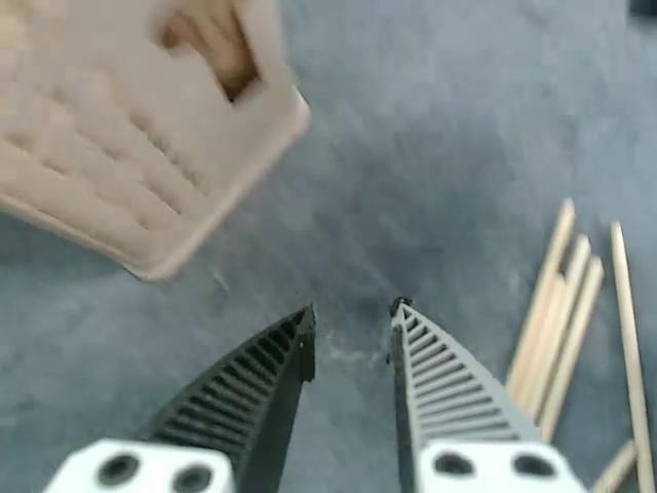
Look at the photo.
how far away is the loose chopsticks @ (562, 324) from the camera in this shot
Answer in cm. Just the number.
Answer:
22.1
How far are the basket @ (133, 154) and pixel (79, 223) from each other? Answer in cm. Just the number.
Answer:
3.5
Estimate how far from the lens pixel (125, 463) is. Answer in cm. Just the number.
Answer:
7.5
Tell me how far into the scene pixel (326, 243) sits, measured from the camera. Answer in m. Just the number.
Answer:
0.250
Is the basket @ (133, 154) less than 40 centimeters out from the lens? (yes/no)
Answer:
Yes.
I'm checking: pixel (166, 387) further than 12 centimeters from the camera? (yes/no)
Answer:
Yes.
